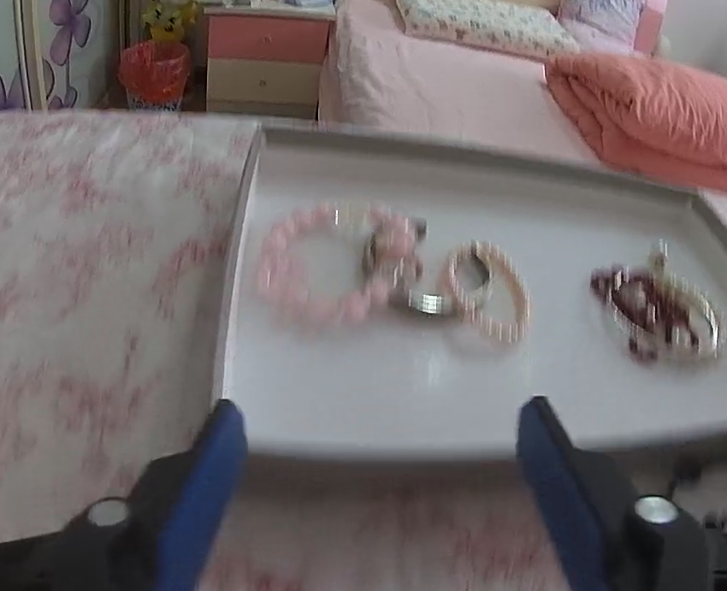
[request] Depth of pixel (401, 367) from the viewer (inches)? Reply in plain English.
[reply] Looks like 8.7 in.
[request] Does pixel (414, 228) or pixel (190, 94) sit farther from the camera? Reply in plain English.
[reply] My answer is pixel (190, 94).
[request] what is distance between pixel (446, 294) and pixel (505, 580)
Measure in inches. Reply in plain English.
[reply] I get 5.4 in.
